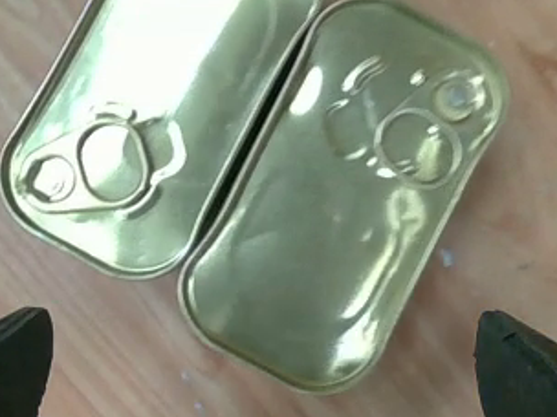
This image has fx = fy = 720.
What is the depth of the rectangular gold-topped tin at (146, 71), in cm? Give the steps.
Actual size ≈ 5.3 cm
Edge pixels: (71, 31), (250, 128)
Size in pixels = √((250 − 71)² + (128 − 31)²) = 204 px
Depth = focal length × actual size / size in pixels = 720 × 5.3 / 204 = 18.7 cm
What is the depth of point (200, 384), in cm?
23.2
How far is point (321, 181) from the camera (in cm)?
18.3
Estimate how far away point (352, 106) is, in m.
0.184
